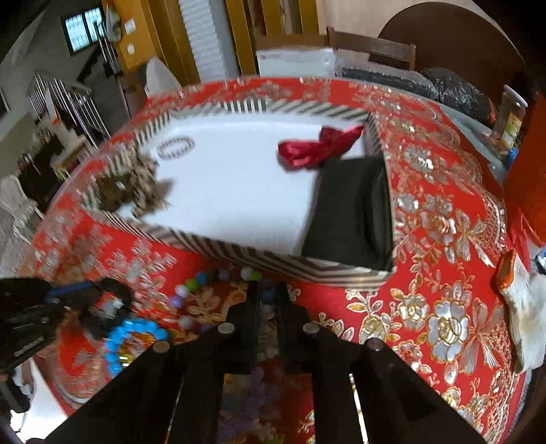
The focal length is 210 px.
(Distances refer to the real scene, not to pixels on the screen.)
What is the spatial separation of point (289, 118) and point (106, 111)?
306.5 cm

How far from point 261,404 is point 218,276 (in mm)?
100

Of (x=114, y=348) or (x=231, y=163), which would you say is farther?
(x=231, y=163)

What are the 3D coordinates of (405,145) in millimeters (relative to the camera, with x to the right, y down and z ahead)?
(200, -125, 226)

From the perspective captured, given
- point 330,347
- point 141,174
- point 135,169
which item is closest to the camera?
point 330,347

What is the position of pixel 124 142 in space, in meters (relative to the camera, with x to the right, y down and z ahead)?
(-0.321, -0.209, 0.369)

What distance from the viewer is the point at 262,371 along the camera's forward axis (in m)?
0.112

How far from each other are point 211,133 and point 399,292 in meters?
0.310

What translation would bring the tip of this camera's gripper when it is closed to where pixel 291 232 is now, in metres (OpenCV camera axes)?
(0.021, -0.038, 0.039)

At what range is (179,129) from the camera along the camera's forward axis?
12.47 inches

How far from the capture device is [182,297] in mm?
148

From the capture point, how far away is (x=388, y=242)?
0.377 feet

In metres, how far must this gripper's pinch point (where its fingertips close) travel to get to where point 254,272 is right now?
0.026

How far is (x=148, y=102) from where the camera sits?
0.534m

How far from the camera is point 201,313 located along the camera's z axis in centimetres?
14.1

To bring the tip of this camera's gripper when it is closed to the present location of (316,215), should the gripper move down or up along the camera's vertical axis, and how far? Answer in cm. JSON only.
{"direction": "up", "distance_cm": 4.9}

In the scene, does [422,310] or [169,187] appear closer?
[422,310]

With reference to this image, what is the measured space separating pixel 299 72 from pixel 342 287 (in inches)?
26.64

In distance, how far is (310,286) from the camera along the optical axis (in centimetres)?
14.3

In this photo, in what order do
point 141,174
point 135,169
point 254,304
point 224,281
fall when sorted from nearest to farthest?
point 254,304, point 224,281, point 141,174, point 135,169

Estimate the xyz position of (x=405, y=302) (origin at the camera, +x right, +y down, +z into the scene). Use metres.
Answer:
(0.105, 0.050, 0.122)

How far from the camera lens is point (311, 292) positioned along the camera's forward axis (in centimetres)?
14.1

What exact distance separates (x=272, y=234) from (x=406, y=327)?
129 millimetres

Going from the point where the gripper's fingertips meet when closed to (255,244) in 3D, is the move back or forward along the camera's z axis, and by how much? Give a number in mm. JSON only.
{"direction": "forward", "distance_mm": 37}

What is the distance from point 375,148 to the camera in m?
0.182

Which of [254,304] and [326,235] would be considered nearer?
[254,304]

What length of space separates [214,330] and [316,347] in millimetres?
42
